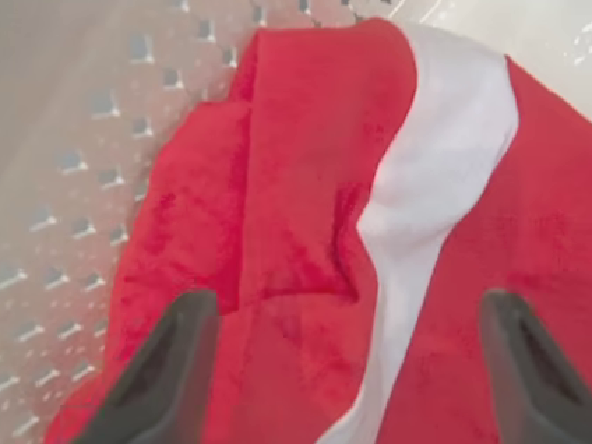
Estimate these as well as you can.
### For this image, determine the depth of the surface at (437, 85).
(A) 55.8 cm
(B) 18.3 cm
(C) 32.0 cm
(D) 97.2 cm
B

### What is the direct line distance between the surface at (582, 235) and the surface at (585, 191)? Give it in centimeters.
1.2 cm.

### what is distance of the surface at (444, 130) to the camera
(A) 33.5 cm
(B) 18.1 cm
B

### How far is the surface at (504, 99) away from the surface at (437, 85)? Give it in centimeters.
1.9 cm.

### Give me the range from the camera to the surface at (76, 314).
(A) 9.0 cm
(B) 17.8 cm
B

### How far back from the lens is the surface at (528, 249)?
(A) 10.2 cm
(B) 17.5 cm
B

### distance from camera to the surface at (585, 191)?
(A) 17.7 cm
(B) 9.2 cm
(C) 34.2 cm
A

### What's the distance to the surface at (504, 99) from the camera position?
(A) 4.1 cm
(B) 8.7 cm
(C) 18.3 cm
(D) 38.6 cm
C

